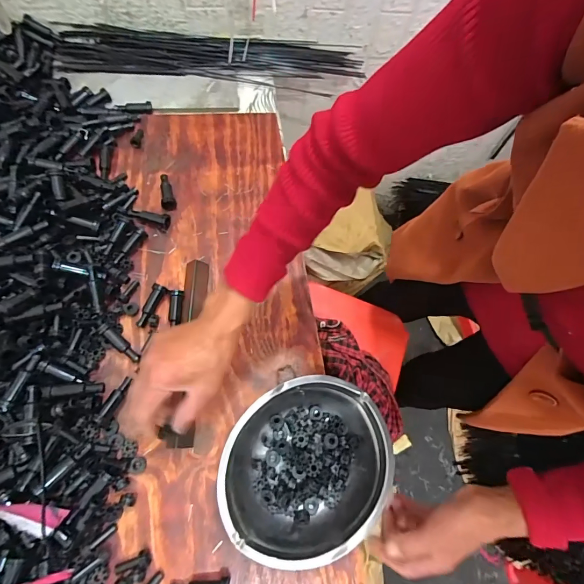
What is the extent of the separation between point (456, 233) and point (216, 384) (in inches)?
14.58

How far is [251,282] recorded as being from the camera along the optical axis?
35.9 centimetres

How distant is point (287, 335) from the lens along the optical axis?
1.786 ft

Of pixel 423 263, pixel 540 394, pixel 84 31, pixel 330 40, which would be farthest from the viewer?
pixel 330 40

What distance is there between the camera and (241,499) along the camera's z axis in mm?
439

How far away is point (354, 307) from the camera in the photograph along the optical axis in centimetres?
85.5

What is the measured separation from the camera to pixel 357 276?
1.116m

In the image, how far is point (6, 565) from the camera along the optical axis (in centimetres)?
37.9

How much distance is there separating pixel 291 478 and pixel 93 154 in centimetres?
61.0

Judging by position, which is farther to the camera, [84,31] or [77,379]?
[84,31]

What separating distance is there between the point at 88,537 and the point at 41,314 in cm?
27.6

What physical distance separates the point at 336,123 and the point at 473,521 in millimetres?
412

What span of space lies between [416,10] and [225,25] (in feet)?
1.412

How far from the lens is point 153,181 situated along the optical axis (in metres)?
0.634

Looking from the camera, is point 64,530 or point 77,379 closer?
point 64,530

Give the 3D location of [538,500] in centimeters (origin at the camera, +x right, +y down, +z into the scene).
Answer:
(24.7, 20.9, 35.9)

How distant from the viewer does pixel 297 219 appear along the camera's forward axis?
0.344 meters

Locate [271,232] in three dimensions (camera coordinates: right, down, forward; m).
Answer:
(-0.020, -0.058, 0.349)

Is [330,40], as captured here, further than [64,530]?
Yes

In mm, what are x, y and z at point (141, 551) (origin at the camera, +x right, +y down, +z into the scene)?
(-176, 303, 418)

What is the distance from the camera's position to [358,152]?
292 millimetres

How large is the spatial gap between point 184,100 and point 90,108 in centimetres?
17.3

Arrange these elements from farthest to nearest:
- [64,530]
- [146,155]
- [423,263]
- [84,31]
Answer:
[84,31], [146,155], [423,263], [64,530]
